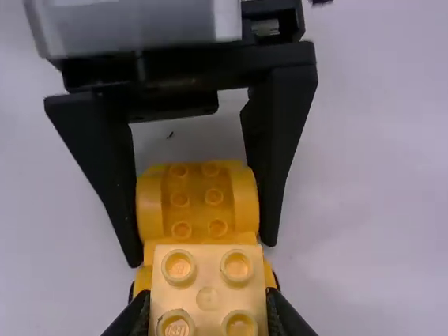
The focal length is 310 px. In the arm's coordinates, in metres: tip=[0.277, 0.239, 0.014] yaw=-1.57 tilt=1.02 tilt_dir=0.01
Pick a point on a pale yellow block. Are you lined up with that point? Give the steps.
Pale yellow block: at (207, 319)
Going straight down, the gripper lands at: (210, 307)
Gap right in the image ~ 0.000 m
Gap up in the image ~ -0.006 m
Image right, in the arm's axes = (cos(yaw), sin(yaw)) = (cos(-1.57), sin(-1.57)) = (0.001, -1.000)
Image up, in the arm's axes = (-sin(yaw), cos(yaw)) = (1.000, 0.001)
Move = gap right * image right + gap up * image up = 0.000 * (0.001, -1.000) + (-0.006) * (1.000, 0.001) = (-0.006, 0.000) m
New position = tip + move = (0.277, 0.239) + (-0.006, 0.000) = (0.271, 0.239) m
Length of the move = sqrt((-0.006)**2 + 0.000**2) = 0.006 m
Lined up (within 0.02 m)? 0.006 < 0.02, so yes
